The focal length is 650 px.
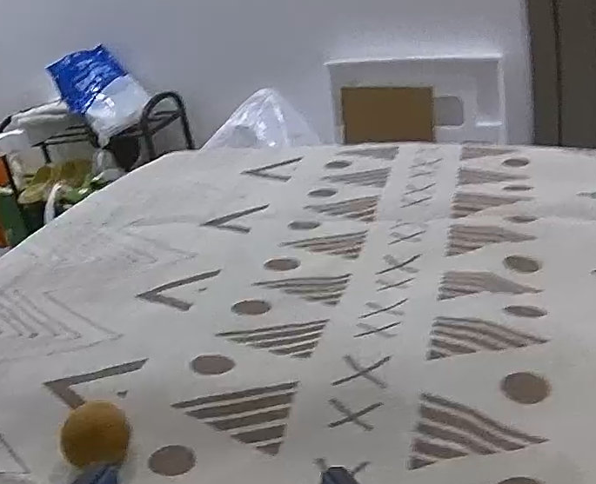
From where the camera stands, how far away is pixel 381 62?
162.7 centimetres

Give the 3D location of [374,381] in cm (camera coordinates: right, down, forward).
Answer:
(2.9, 5.2, 23.9)

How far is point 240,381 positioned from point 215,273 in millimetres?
105

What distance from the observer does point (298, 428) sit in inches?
9.01

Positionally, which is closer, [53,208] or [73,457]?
[73,457]

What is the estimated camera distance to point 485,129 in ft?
5.30

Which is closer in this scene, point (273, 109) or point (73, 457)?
point (73, 457)

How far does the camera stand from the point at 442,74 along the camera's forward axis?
62.67 inches

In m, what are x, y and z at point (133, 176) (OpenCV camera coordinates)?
(-0.135, -0.056, 0.525)

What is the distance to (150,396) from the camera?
9.94 inches

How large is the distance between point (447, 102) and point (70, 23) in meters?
1.18

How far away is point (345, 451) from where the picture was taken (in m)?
0.22

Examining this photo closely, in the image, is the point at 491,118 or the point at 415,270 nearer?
the point at 415,270

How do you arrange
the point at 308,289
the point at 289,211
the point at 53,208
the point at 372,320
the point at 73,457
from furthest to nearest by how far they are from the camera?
the point at 53,208, the point at 289,211, the point at 308,289, the point at 372,320, the point at 73,457

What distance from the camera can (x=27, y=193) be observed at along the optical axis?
2.01 meters

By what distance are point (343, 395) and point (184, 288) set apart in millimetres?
128

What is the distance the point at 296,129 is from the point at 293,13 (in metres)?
0.33

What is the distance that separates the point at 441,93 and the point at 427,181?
1280 mm

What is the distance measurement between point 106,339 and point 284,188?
18.4cm

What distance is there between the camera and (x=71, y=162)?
2.02 meters

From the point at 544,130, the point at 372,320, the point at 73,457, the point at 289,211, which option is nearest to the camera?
the point at 73,457

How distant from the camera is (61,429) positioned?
0.742ft

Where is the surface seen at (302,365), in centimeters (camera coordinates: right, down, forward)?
(0.2, 4.8, 25.4)
